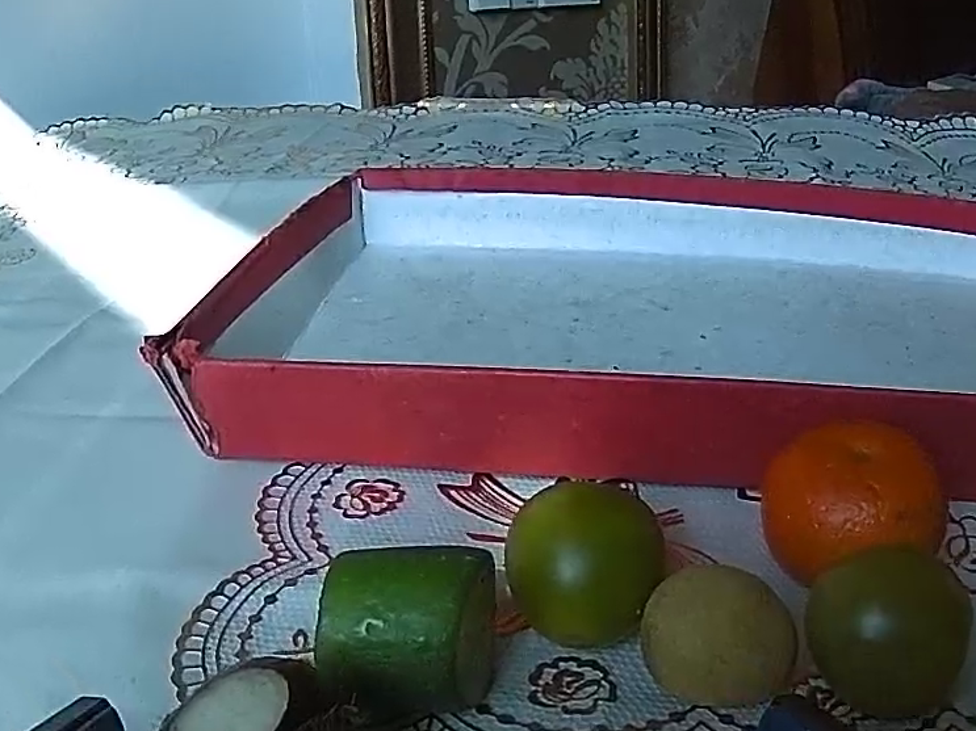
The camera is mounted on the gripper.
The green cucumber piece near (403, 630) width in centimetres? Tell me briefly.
Just about 3.3 centimetres.
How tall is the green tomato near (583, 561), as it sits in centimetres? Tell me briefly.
It's 2.8 centimetres tall.
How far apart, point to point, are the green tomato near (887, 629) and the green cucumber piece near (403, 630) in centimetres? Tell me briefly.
Best guess: 8.9 centimetres.
